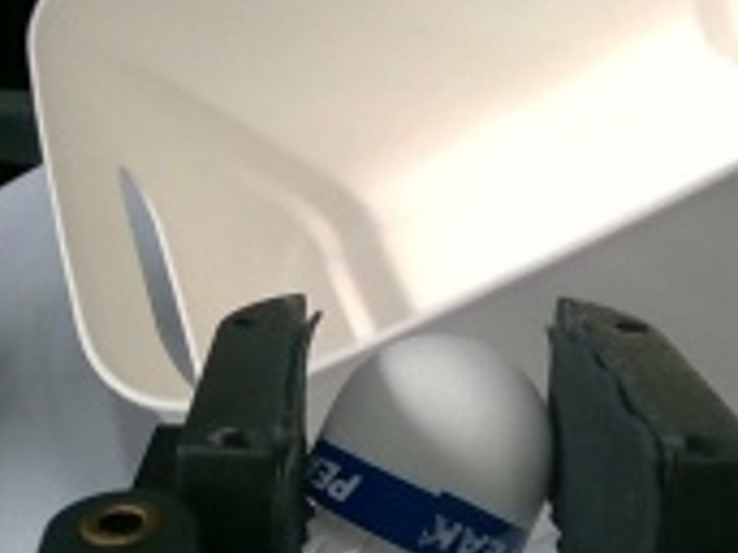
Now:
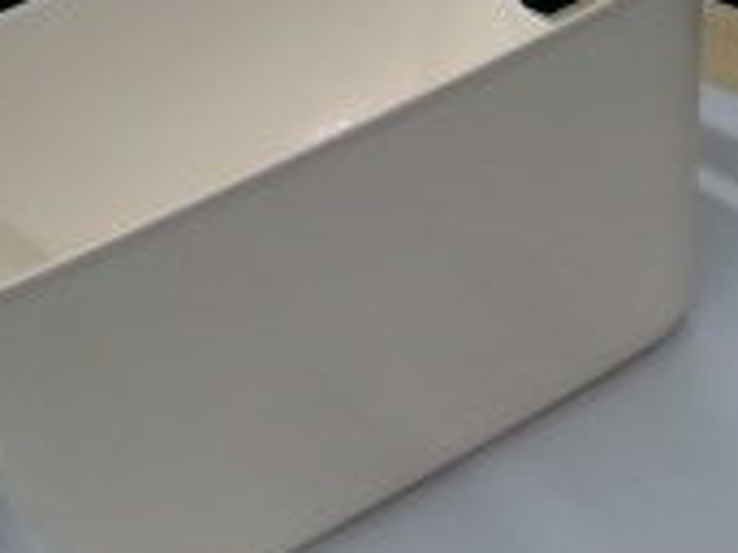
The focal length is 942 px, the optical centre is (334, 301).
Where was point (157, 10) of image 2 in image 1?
out of view
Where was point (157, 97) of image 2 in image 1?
out of view
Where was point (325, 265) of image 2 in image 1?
[668, 299]
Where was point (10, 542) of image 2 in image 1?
hidden
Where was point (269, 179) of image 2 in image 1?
[626, 232]
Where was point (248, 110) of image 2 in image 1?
out of view
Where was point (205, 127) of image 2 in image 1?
out of view
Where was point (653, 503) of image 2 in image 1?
out of view
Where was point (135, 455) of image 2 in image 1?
hidden
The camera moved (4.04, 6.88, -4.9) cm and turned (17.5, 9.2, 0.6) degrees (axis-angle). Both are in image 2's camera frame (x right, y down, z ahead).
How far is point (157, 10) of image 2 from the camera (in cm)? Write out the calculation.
Match in image 1: out of view, so can't triangulate
Depth ≈ 37.5 cm
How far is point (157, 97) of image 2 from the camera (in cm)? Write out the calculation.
Match in image 1: out of view, so can't triangulate
Depth ≈ 39.1 cm
